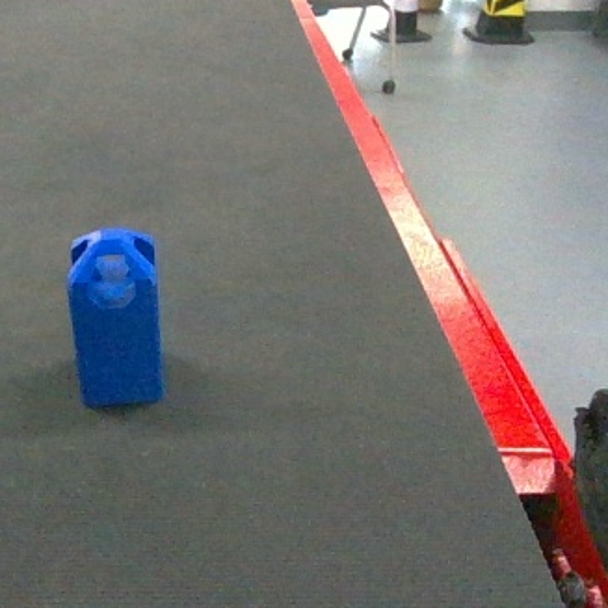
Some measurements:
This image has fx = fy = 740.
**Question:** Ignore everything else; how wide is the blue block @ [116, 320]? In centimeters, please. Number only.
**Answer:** 4.5

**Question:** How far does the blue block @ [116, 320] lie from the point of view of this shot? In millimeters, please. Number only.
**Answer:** 385

